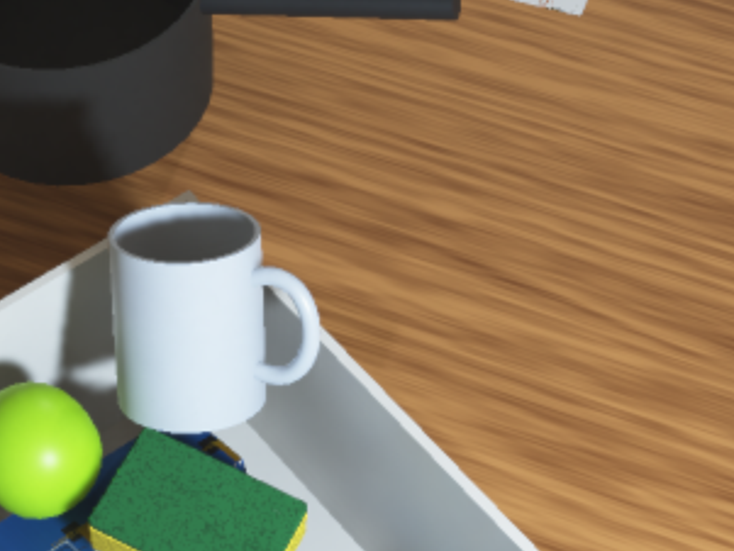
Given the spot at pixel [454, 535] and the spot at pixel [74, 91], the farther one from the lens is the spot at pixel [74, 91].
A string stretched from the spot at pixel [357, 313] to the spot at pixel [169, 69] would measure twenty centimetres.
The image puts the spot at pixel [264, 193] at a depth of one hundred fifty-three centimetres.
